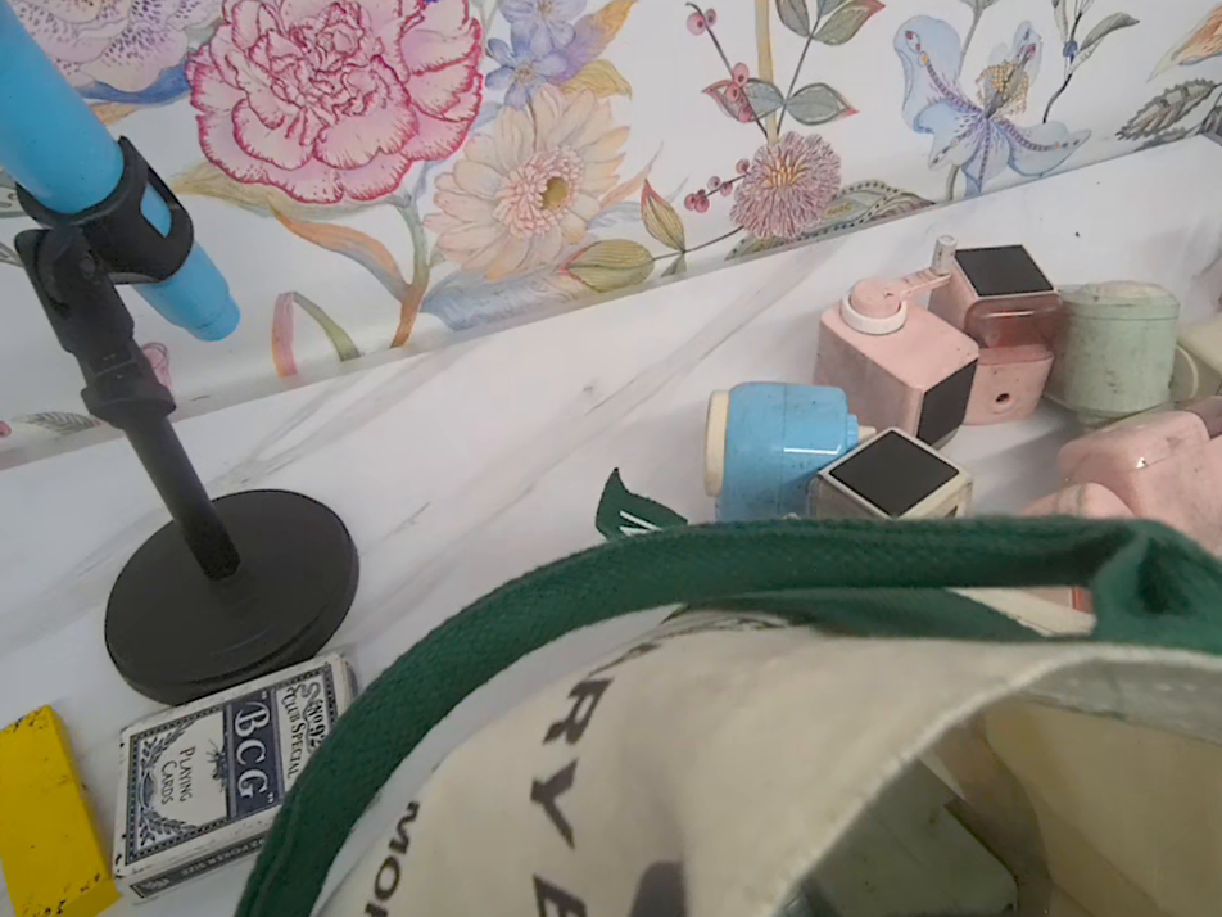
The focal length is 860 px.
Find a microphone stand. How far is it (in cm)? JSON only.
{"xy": [230, 599], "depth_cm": 39.7}
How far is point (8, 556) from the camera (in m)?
0.437
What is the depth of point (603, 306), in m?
0.580
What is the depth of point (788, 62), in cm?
57.6
